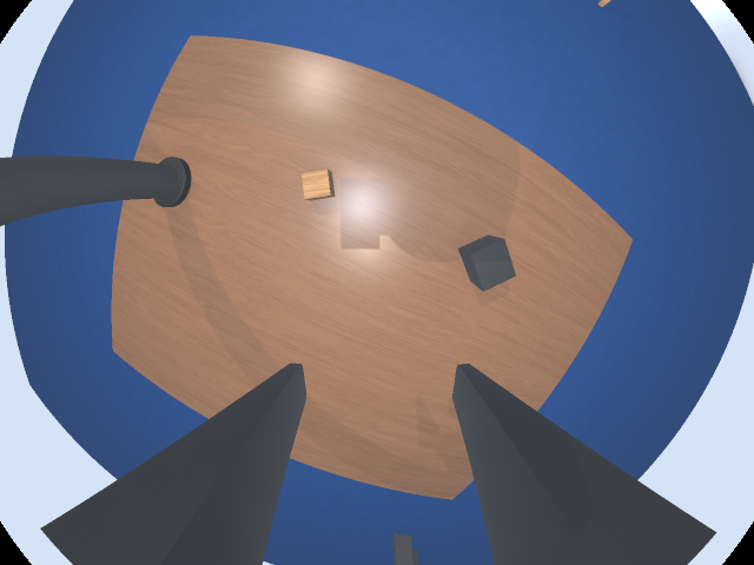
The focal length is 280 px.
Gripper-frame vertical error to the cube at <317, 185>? 11 centimeters up in the tool frame.
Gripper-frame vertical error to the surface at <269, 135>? 20 centimeters up in the tool frame.
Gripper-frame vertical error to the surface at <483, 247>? 3 centimeters up in the tool frame.
